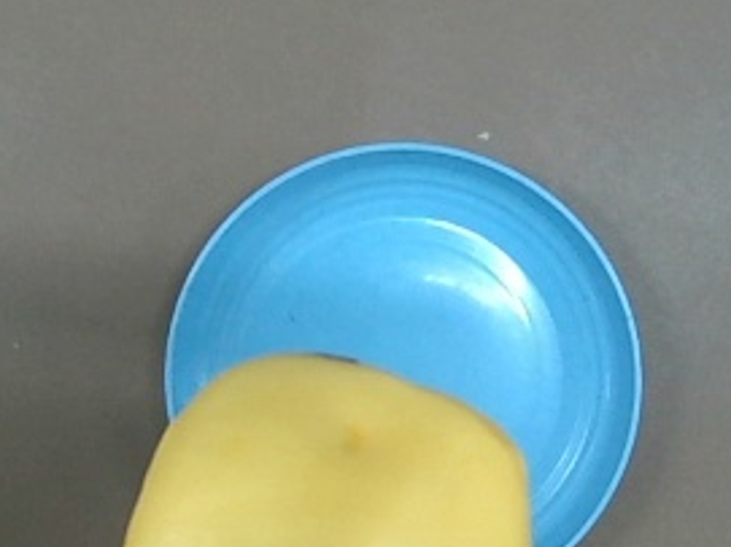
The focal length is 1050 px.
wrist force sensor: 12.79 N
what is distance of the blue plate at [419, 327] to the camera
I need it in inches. 17.5
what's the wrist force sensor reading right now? it's reading 12.79 N.
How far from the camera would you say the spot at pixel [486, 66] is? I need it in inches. 17.5
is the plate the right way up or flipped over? it's the right way up.
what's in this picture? a smooth, rounded yellow object is in front of a shiny blue plate on a plain grey-brown surface.
